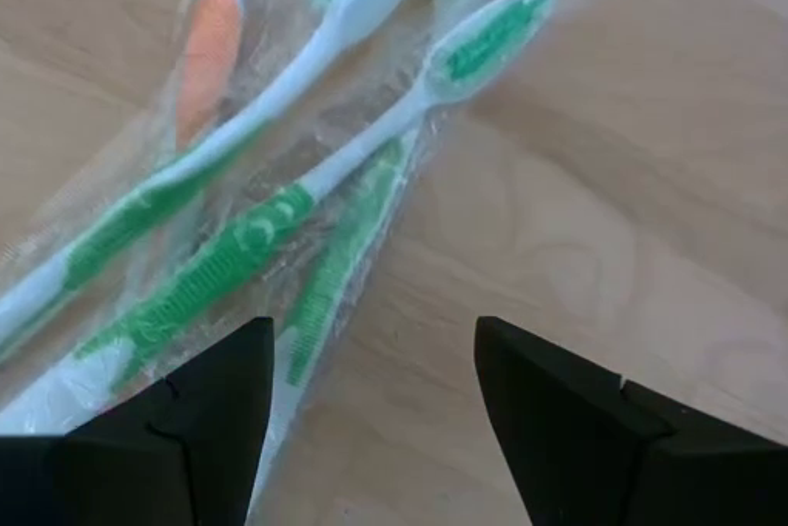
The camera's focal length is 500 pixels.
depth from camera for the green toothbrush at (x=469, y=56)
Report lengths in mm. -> ~121 mm
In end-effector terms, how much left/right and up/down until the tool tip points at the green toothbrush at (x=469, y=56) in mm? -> 24 mm right and 58 mm up
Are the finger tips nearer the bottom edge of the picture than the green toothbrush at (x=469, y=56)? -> yes
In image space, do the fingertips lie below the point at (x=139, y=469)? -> no
